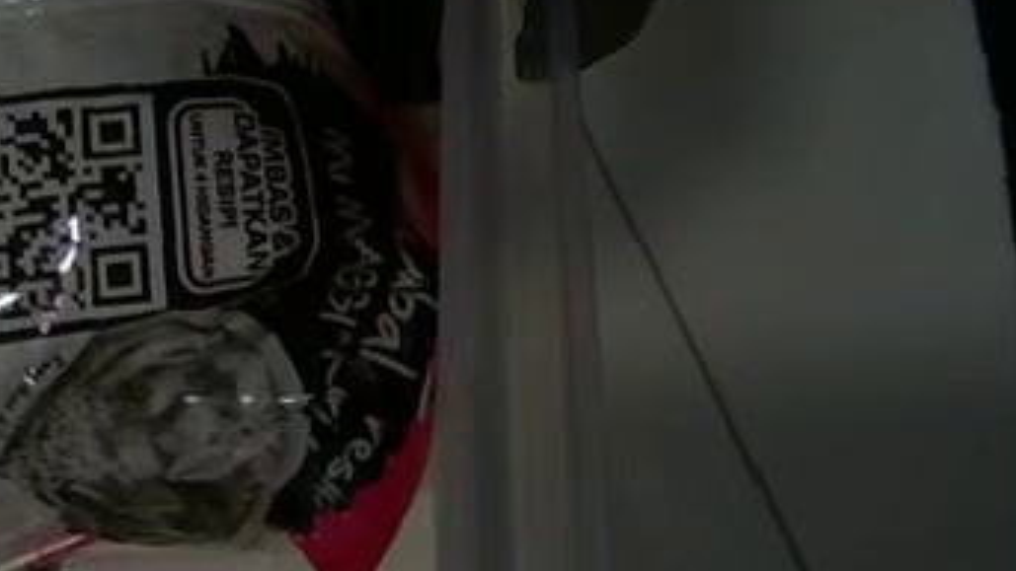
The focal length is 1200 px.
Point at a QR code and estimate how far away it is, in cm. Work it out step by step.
Position in the image: (39, 193)
Edge pixels: (33, 95), (47, 332)
Apparent span = √((47 - 33)² + (332 - 95)²) = 237 px
Actual span ≈ 1.9 cm
Distance = focal length × actual span / apparent span = 1200 × 1.9 / 237 = 9.6 cm
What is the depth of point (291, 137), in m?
0.088
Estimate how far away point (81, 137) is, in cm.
9.1
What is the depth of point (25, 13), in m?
0.096
